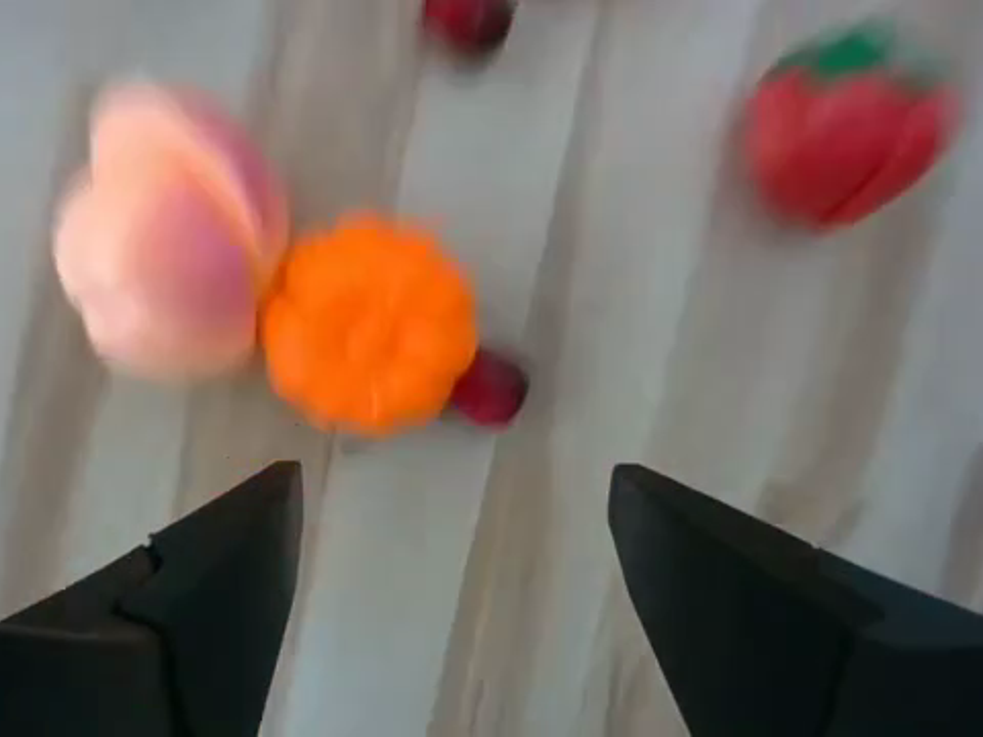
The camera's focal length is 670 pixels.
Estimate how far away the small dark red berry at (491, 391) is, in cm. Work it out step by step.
Real size ≈ 1.9 cm
Edge pixels: (472, 421), (512, 360)
Size in pixels = √((512 - 472)² + (421 - 360)²) = 73 px
Distance from the camera = focal length × real size / size in pixels = 670 × 1.9 / 73 = 17.4 cm
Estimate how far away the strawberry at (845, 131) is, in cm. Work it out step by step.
Real size ≈ 4.6 cm
Edge pixels: (794, 51), (890, 201)
Size in pixels = √((890 - 794)² + (201 - 51)²) = 178 px
Distance from the camera = focal length × real size / size in pixels = 670 × 4.6 / 178 = 17.3 cm
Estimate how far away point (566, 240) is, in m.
0.188
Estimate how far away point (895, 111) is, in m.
0.155
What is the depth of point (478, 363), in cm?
17.1
